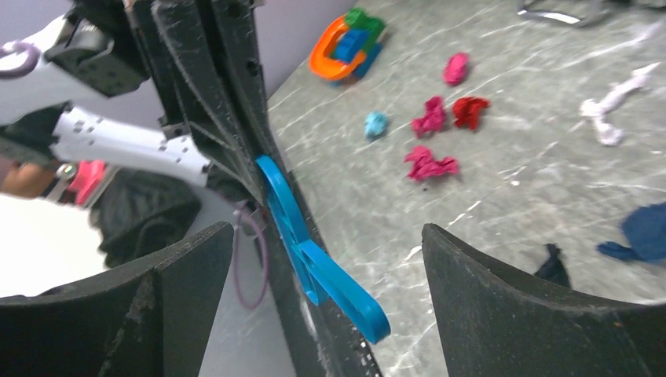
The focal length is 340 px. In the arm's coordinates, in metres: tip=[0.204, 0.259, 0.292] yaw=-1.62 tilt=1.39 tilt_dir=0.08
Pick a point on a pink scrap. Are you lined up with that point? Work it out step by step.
Pink scrap: pixel (429, 168)
Spot straight below the gripper: (501, 305)
Error right in the image ≈ -0.045 m
Error up in the image ≈ 0.166 m
Image right, in the arm's axes = (cos(yaw), sin(yaw)) = (cos(-1.62), sin(-1.62)) = (-0.049, -0.999)
Image up, in the arm's axes = (-sin(yaw), cos(yaw)) = (0.999, -0.049)
Move = error right · image right + error up · image up = -0.045 · (-0.049, -0.999) + 0.166 · (0.999, -0.049) = (0.168, 0.037) m
New position = tip + move = (0.204, 0.259) + (0.168, 0.037) = (0.372, 0.296) m
Distance to move = √(0.168² + 0.037²) = 0.172 m
Lined up (within 0.02 m)? 0.172 ≥ 0.02, so no
